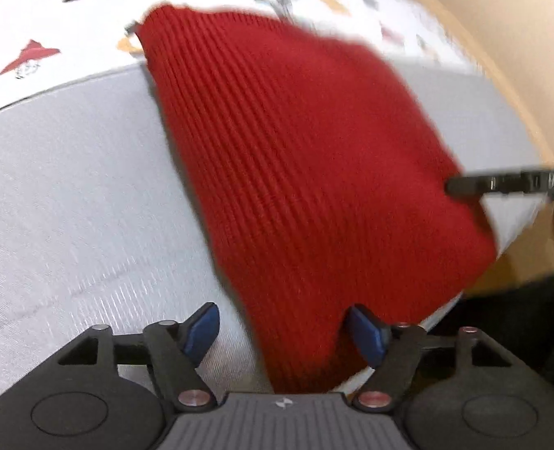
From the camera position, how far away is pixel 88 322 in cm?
16.5

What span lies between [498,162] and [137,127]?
575 mm

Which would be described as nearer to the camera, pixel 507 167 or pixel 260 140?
pixel 260 140

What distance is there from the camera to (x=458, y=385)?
0.187 feet

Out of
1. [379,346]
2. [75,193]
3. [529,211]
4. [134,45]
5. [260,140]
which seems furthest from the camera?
[529,211]

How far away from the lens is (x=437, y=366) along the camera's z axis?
81 millimetres

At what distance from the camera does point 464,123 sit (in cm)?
45.4

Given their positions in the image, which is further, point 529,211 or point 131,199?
point 529,211

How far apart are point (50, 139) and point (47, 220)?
75 mm

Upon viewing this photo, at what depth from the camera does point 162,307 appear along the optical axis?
18.8 cm

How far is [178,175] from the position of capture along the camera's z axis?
228mm

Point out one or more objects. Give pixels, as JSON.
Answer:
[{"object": "wall", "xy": [542, 22]}, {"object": "red ribbed knit garment", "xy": [295, 157]}]

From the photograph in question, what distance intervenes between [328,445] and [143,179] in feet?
0.710

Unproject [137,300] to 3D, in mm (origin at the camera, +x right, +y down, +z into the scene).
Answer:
(-92, 49, 183)

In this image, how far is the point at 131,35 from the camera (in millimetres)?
268

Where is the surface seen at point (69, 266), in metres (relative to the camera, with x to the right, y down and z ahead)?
(-0.141, 0.027, 0.172)

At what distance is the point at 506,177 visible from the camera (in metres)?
0.227

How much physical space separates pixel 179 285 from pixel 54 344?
0.325 ft
